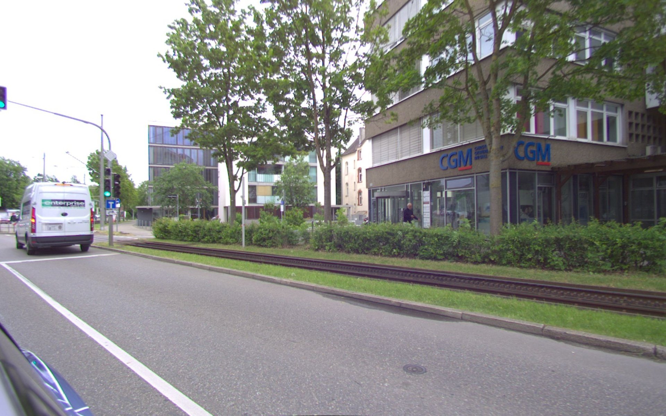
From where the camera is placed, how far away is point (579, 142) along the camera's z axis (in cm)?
1503

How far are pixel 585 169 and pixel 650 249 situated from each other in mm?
7321

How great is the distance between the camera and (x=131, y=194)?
68.3 meters

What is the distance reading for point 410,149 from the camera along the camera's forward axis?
63.4 feet

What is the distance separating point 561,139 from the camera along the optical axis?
1448cm

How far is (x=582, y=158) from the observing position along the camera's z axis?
15063 mm

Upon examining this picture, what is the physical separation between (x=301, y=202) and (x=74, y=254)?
89.0 ft

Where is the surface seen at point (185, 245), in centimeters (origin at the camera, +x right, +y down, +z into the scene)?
(-742, 199, 1807)

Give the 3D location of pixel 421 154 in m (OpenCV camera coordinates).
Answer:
(4.95, -2.67, 18.19)

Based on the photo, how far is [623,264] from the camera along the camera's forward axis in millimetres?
7532

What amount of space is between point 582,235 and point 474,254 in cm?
244

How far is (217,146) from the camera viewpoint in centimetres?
1848

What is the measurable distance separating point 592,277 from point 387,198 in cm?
1390

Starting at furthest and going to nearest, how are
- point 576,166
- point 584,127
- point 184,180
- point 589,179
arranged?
point 184,180
point 589,179
point 584,127
point 576,166

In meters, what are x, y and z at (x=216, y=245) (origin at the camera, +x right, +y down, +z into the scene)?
(-5.61, 1.90, 17.44)

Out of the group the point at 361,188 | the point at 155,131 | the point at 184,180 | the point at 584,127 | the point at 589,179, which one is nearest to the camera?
the point at 584,127

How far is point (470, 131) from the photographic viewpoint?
15279 millimetres

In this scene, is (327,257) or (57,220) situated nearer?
(327,257)

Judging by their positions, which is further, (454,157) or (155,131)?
(155,131)

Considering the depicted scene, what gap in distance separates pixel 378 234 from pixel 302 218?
13.9m

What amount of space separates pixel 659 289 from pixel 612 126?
45.7 ft

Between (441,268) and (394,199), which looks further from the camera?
(394,199)

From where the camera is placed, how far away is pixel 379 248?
11.3 metres
